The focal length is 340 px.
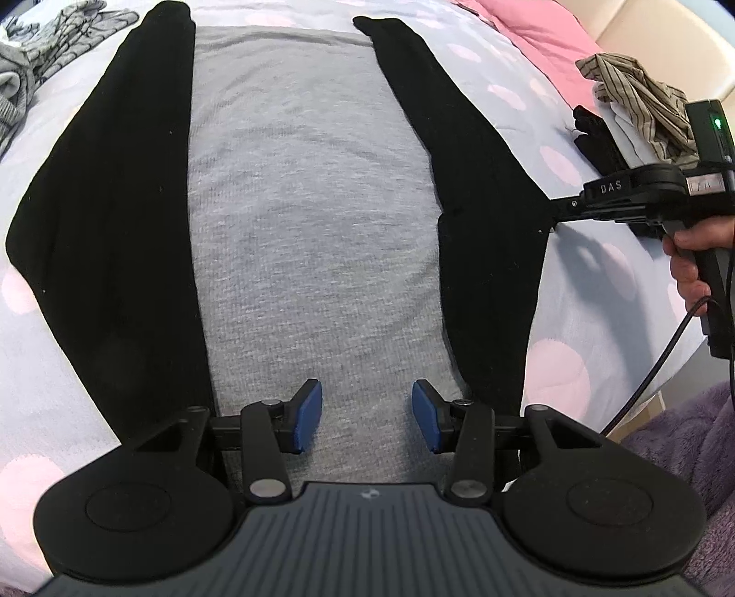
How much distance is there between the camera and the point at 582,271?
277 millimetres

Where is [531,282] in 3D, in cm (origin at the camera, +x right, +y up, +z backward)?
(12.2, 1.8, -23.6)

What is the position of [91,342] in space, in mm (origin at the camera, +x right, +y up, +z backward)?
(-132, -17, -123)

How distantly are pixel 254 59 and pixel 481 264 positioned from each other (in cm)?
29.1

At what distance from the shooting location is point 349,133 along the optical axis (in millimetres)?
244

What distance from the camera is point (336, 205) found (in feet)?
0.685

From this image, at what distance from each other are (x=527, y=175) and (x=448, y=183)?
11.2 centimetres

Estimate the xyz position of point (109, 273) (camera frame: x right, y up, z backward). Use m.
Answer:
(-0.135, 0.017, -0.140)

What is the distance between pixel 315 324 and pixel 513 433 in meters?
0.111

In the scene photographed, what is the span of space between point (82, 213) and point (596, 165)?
61.0 centimetres

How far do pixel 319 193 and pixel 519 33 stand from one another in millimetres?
961

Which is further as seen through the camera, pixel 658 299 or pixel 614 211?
pixel 658 299

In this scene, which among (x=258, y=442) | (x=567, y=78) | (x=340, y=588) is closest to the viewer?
(x=340, y=588)

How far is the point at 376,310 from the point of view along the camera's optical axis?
0.615ft

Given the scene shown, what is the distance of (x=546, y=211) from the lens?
28.1 centimetres

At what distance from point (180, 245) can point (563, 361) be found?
0.262m

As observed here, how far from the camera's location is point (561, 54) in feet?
1.951

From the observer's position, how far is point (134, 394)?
0.404 feet

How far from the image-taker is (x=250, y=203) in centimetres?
18.9

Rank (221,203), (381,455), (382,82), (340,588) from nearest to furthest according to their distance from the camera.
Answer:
(340,588) < (381,455) < (221,203) < (382,82)

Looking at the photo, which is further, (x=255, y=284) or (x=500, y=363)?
(x=500, y=363)

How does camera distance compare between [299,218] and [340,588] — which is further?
[299,218]

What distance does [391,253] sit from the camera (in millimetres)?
207
